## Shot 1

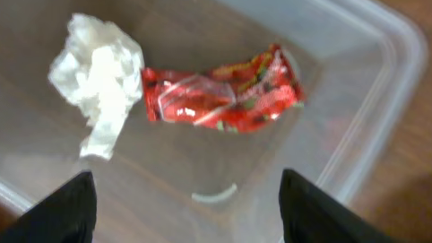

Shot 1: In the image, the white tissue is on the left.
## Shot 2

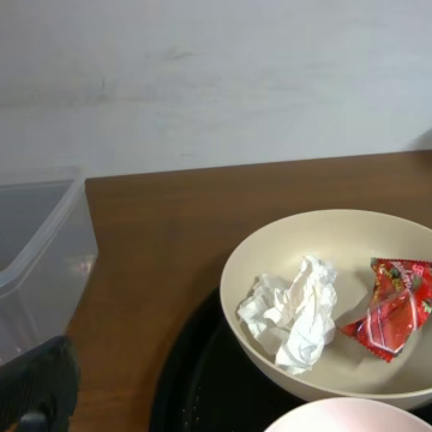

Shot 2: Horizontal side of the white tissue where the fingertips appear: left
